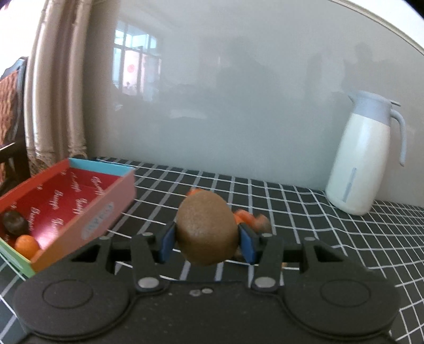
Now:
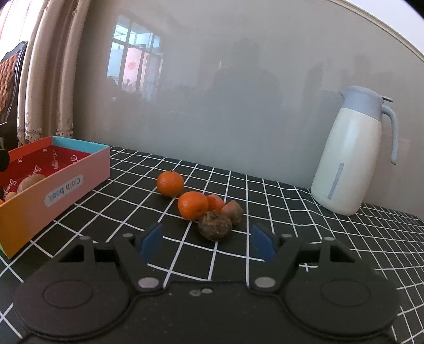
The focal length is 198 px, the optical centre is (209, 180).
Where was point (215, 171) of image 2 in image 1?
[235, 181]
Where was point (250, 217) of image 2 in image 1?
[276, 227]
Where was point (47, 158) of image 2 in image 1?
[66, 181]
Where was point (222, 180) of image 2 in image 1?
[244, 190]
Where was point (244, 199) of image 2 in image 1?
[267, 208]
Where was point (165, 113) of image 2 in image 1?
[180, 125]
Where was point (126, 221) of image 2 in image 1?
hidden
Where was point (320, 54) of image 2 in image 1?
[329, 59]
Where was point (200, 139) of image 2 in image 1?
[217, 149]
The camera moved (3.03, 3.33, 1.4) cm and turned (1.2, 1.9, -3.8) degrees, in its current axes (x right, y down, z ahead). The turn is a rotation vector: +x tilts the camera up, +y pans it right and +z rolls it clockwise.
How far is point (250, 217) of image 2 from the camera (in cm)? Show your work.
Match in image 1: (276, 227)
Lens distortion: too large to triangulate
Estimated depth: about 28.6 cm
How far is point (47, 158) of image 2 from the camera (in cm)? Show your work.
Match in image 1: (66, 181)
Lens distortion: too large to triangulate
Estimated depth: about 29.3 cm
